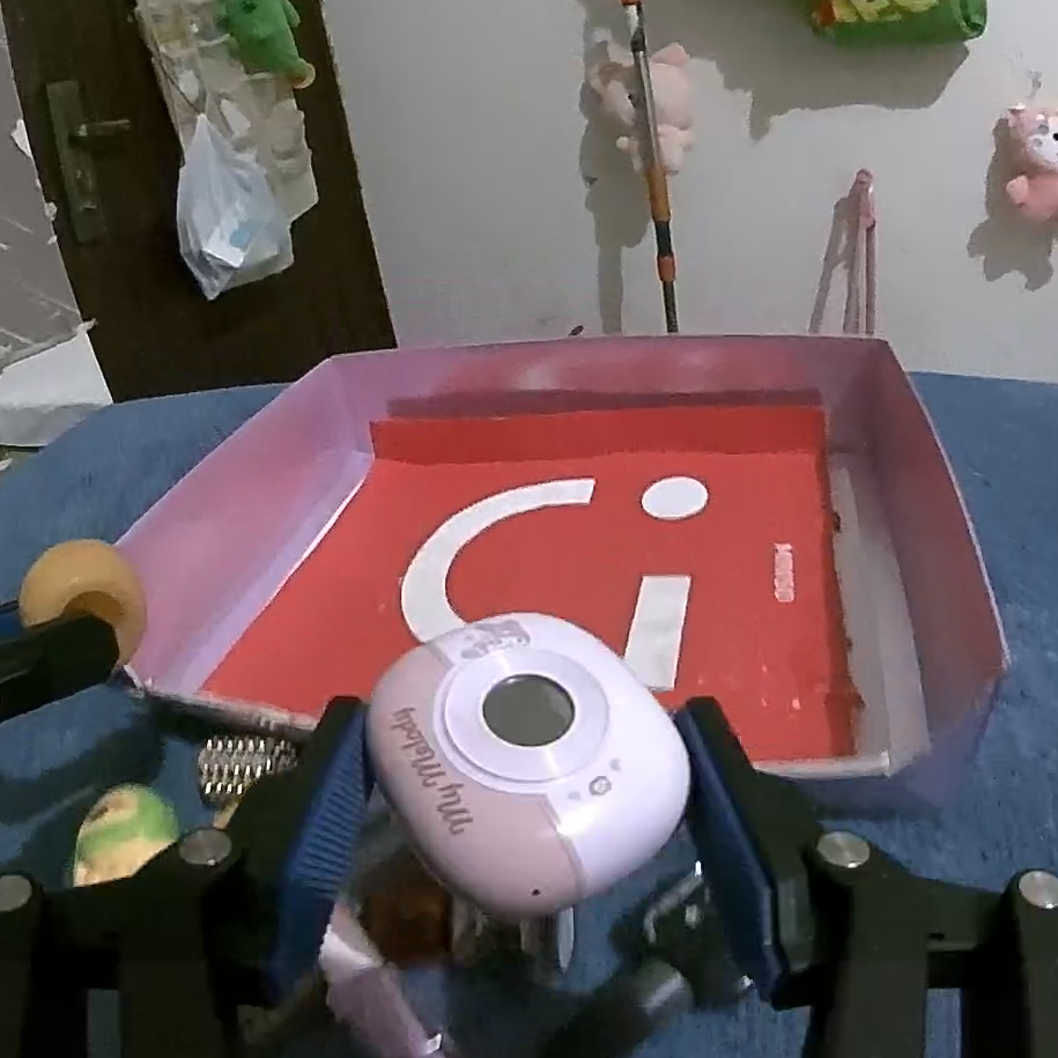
- The pink rounded gadget less wide than 2 cm?
A: No
B: Yes
- A
- I need to know which is nearer the camera, the pink rounded gadget or the pink box.
A: the pink box
B: the pink rounded gadget
- B
